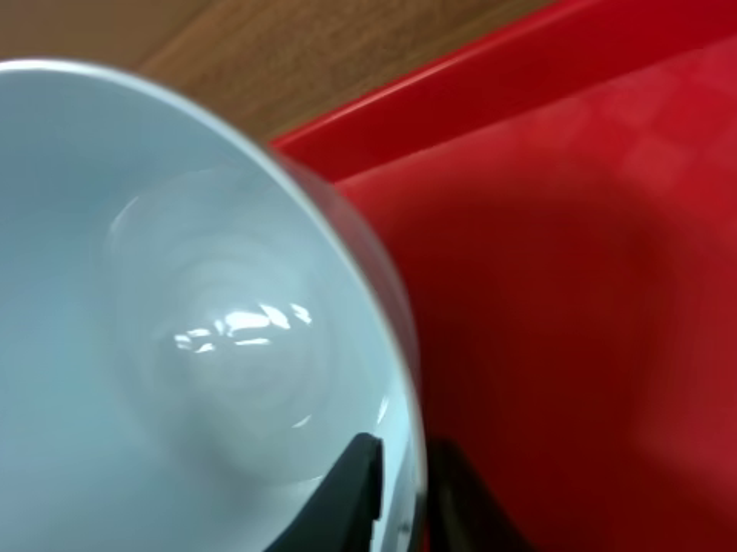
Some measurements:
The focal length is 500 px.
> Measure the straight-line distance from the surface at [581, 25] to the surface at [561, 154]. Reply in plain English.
The real-world distance between the surface at [581, 25] and the surface at [561, 154] is approximately 3.0 cm.
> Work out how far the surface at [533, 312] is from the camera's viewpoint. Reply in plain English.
In camera coordinates, the surface at [533, 312] has a depth of 12.1 cm.
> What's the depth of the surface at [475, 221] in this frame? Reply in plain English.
The estimated depth of the surface at [475, 221] from the camera is 13.6 cm.
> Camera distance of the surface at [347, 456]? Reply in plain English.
The photo places the surface at [347, 456] at a depth of 8.0 cm.
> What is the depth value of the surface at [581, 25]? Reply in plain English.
Measured from the camera, the surface at [581, 25] is 10.6 cm away.
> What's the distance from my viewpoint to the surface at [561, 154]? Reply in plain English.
The surface at [561, 154] is at a depth of 12.4 cm.
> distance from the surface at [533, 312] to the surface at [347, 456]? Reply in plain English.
The 3D distance between the surface at [533, 312] and the surface at [347, 456] comes to 6.3 cm.
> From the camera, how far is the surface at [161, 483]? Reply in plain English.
The surface at [161, 483] is at a depth of 14.6 cm.
